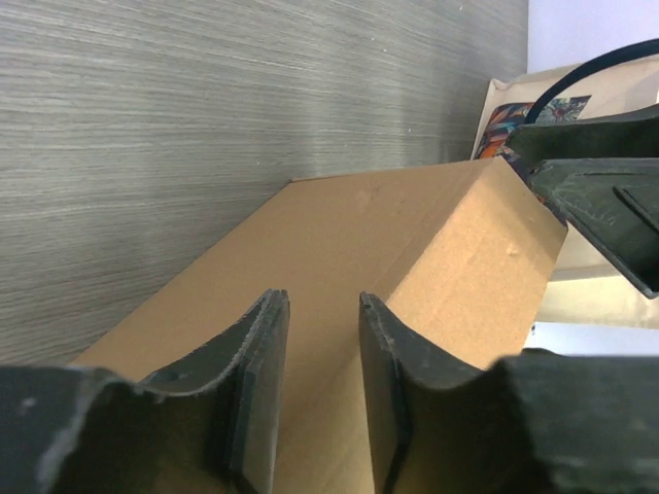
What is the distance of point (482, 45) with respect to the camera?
0.58m

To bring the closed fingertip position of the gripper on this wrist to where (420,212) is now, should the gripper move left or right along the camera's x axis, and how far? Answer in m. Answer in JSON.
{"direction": "right", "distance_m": 0.048}

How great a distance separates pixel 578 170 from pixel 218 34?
25.7 centimetres

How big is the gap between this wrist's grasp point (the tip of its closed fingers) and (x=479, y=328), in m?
0.08

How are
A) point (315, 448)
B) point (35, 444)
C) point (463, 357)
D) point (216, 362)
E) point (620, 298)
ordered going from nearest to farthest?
point (35, 444), point (216, 362), point (315, 448), point (463, 357), point (620, 298)

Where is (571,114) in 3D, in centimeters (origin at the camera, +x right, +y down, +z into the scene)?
(28.8, -16.0, 47.6)

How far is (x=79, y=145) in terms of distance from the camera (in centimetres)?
23.7

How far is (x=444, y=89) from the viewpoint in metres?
0.52

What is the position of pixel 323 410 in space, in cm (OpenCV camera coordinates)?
(-0.2, 5.5, 13.9)

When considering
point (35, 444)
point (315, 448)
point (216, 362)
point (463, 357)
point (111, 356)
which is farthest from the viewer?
point (111, 356)

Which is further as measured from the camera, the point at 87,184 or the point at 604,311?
the point at 604,311

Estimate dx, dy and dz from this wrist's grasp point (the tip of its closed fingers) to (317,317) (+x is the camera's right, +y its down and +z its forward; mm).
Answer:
(-2, 11, 24)

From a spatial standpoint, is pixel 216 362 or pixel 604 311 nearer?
pixel 216 362

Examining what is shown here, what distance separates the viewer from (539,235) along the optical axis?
212 mm

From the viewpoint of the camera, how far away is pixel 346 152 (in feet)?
1.31

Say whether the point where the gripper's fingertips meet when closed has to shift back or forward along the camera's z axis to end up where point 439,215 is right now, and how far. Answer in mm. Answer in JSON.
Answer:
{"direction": "forward", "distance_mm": 40}

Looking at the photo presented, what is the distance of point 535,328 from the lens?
82.0cm

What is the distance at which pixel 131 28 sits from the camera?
25.3cm

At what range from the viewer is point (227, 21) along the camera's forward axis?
0.30m

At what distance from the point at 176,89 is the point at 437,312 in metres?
0.23

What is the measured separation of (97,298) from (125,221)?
5.1cm

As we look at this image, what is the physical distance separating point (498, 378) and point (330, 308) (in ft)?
0.47

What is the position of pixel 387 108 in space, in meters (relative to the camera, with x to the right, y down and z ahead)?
(0.062, -0.153, 0.440)

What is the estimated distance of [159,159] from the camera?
27.1 centimetres

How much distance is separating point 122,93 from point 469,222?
223 millimetres

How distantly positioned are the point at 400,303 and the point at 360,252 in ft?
0.14

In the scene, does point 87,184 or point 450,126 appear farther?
point 450,126
